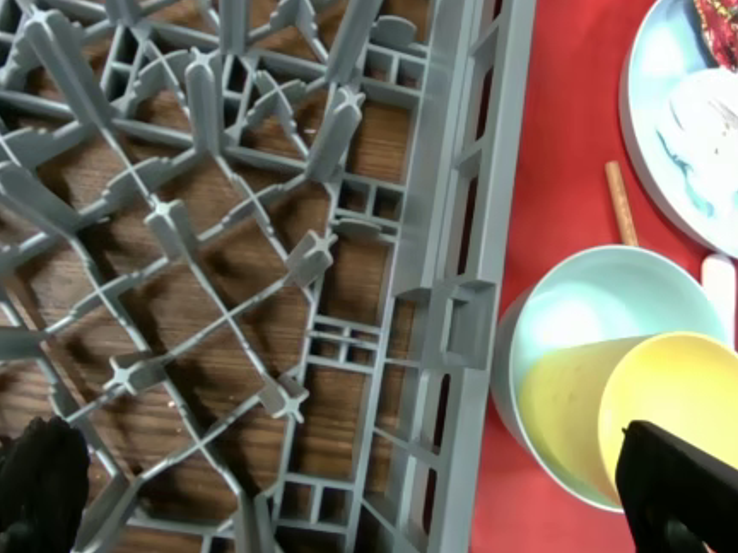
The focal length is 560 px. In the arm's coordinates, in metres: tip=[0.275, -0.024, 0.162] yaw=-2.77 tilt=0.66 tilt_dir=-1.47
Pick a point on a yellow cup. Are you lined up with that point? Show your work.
Yellow cup: pixel (668, 379)
Spot straight below the gripper: (298, 407)
Error right in the image ≈ 0.146 m
Error up in the image ≈ 0.006 m
Image right, in the arm's axes = (cos(yaw), sin(yaw)) = (cos(-2.77), sin(-2.77)) = (-0.932, -0.363)
Image up, in the arm's axes = (-sin(yaw), cos(yaw)) = (0.363, -0.932)
Move = error right × image right + error up × image up = 0.146 × (-0.932, -0.363) + 0.006 × (0.363, -0.932) = (-0.134, -0.059) m
Goal = tip + move = (0.275, -0.024) + (-0.134, -0.059) = (0.141, -0.083) m
Length of the move = √((-0.134)² + (-0.059)²) = 0.146 m
Lined up (within 0.02 m)? 0.146 ≥ 0.02, so no
